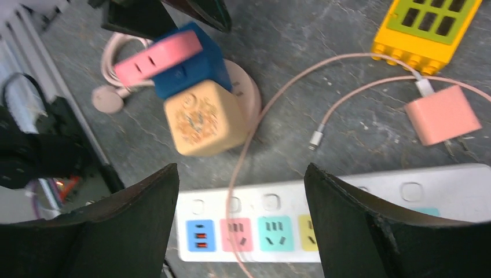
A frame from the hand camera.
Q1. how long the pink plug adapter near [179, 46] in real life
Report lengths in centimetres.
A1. Roughly 6.8 centimetres.

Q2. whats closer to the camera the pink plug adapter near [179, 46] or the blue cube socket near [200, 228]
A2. The nearer one is the pink plug adapter.

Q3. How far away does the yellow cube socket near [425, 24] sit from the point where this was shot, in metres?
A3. Approximately 0.221 metres.

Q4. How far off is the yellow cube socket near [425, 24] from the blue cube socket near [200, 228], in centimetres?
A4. I'd say 29.4 centimetres.

